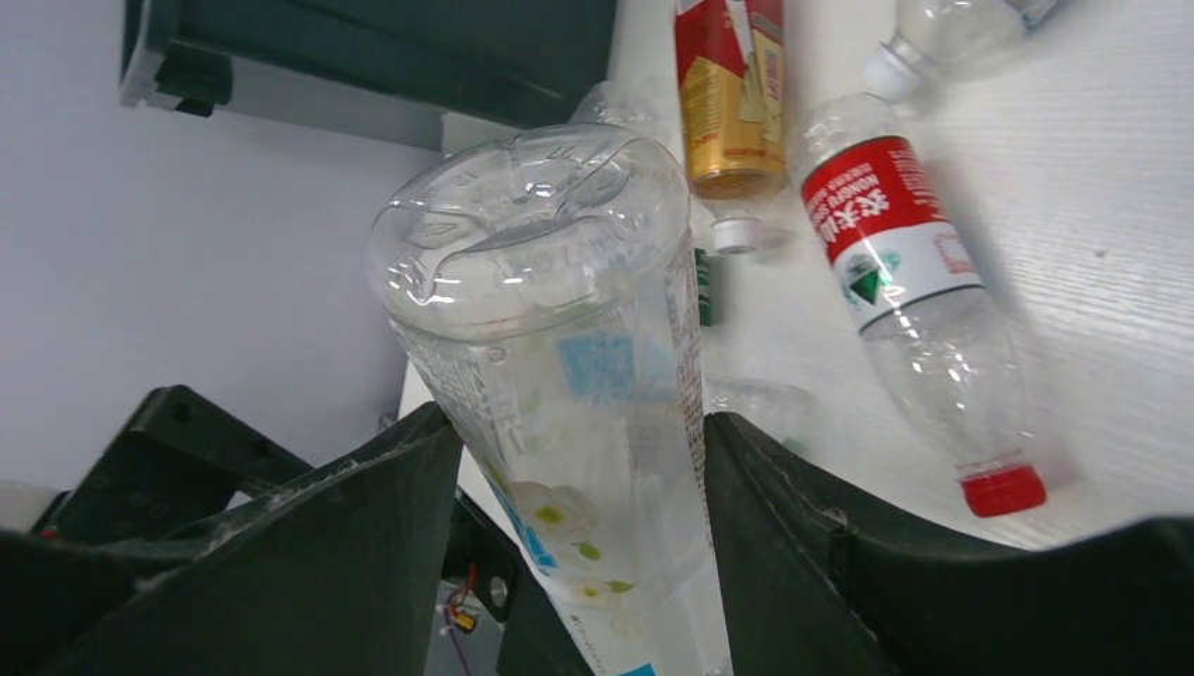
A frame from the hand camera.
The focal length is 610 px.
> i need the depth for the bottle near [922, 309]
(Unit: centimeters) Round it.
roughly 29 centimeters
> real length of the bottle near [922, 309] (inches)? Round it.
roughly 9 inches
